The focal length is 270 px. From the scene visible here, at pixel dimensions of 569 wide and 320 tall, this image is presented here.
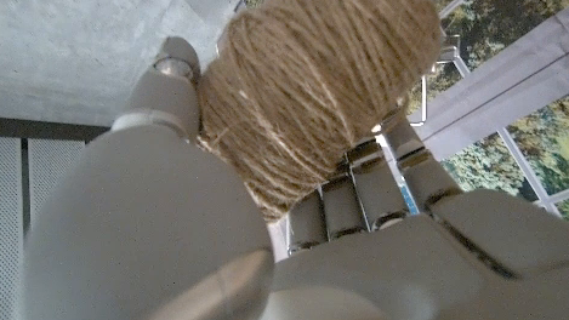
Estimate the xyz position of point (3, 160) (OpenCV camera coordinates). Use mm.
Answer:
(-1014, 4, 1034)

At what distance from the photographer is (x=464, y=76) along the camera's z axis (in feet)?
1.50

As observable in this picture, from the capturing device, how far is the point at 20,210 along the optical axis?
3.287 feet

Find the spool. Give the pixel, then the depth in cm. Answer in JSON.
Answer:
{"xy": [323, 56], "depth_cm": 8.5}

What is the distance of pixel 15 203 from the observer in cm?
100.3

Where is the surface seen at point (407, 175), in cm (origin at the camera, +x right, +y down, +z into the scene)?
(5.0, 0.6, 10.6)

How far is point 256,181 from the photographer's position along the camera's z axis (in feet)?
0.32

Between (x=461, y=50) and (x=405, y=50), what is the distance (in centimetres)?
48.4

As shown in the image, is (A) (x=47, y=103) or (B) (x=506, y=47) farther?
(A) (x=47, y=103)

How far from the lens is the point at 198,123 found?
9.1 centimetres

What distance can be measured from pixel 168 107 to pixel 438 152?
509mm

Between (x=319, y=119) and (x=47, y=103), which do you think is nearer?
(x=319, y=119)

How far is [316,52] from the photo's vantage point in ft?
0.28

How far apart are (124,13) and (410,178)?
1.11 m

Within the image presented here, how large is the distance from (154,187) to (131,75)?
4.238 feet

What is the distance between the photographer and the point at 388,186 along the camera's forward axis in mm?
103

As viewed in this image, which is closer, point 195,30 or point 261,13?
point 261,13

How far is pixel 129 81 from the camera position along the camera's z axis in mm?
1174
